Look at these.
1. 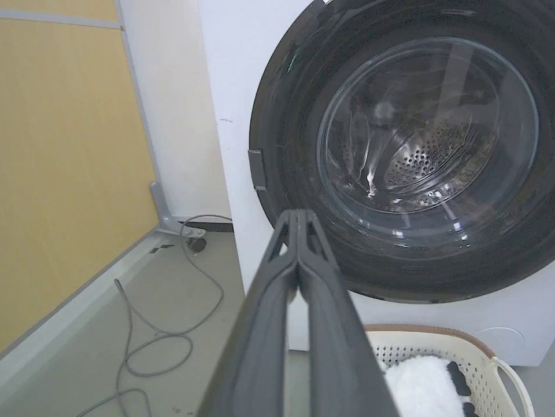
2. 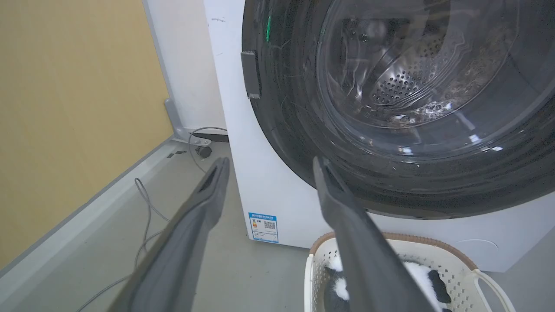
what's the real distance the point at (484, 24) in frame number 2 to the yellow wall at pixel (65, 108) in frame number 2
94.9 centimeters
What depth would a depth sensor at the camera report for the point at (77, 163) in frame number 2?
64.0 centimeters
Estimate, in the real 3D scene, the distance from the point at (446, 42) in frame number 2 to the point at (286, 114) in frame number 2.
25.2 centimeters
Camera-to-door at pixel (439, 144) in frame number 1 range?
42.4 centimeters
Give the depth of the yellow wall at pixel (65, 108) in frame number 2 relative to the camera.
58.6 centimeters
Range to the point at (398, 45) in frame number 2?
30.3 centimeters
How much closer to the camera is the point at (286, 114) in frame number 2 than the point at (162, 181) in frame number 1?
85.3 centimeters
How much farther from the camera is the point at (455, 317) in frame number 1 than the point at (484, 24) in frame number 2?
23.4 centimeters
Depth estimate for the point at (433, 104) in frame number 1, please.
39.1 centimeters
